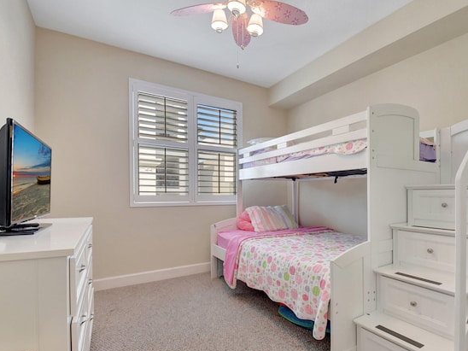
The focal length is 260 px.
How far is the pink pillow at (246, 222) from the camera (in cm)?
323.8
